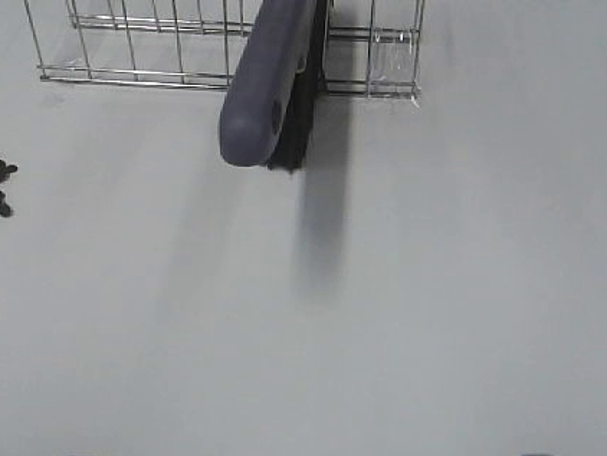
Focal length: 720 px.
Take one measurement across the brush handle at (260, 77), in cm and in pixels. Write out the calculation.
Physical size: about 3.0 cm
Endpoints: (238, 70), (291, 88)
Apparent size = sqrt((291 - 238)^2 + (88 - 70)^2) = 56 px
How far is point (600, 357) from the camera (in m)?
0.415
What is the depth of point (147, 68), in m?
0.585
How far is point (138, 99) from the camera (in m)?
0.557
